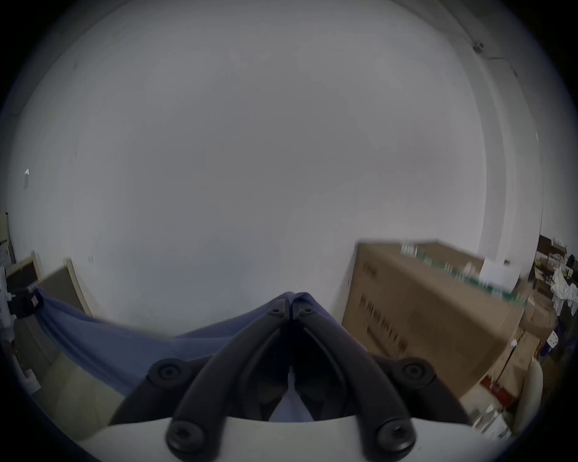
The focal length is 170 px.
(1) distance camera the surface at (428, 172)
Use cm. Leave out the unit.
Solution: 62
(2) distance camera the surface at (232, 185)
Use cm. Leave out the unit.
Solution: 53
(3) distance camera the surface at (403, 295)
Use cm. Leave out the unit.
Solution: 39
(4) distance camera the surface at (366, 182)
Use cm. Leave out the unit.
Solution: 59
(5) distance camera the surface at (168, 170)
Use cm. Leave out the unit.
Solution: 48
